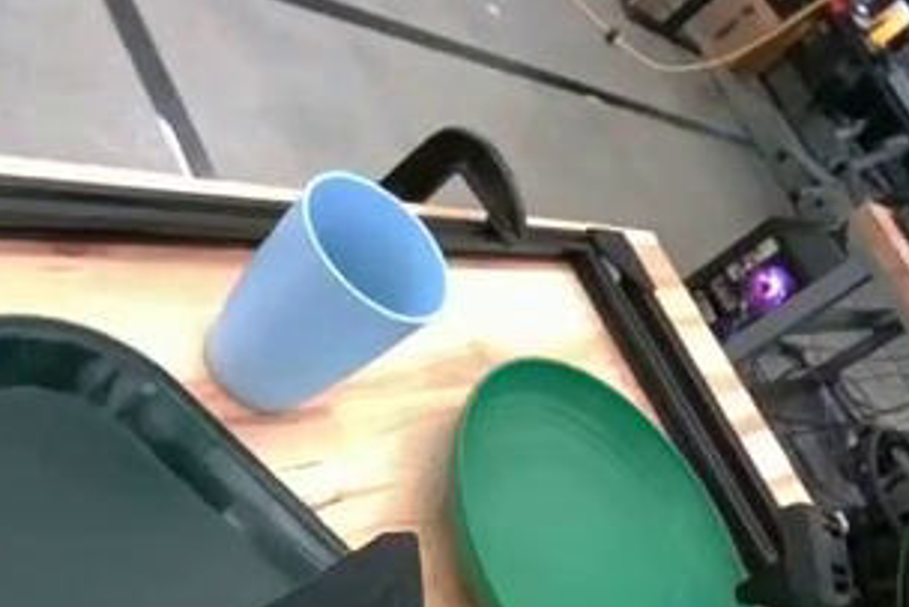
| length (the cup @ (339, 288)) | 11.9 cm |
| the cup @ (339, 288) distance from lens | 39.9 cm |
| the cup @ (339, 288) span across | 6.7 cm |
